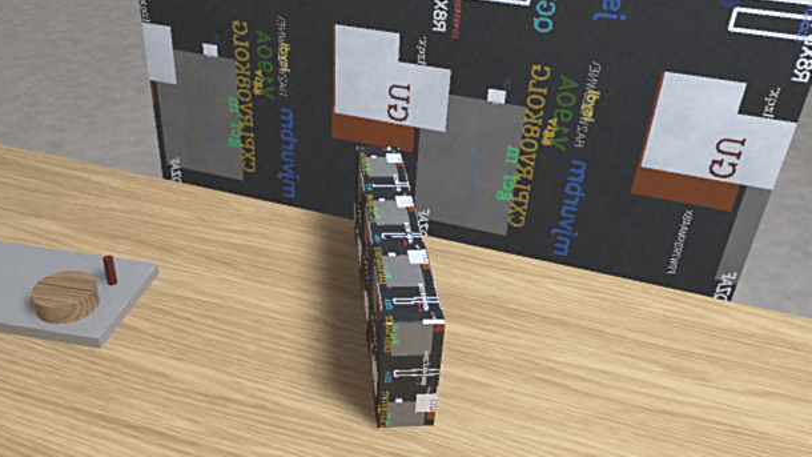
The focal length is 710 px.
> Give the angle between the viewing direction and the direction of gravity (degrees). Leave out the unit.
58
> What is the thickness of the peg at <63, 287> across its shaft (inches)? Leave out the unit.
1.4
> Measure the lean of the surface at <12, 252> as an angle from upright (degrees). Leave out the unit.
90
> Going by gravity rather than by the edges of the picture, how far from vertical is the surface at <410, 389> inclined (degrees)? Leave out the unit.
0
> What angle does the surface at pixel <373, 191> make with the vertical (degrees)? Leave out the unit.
90
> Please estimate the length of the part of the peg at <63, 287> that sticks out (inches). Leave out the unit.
0.5
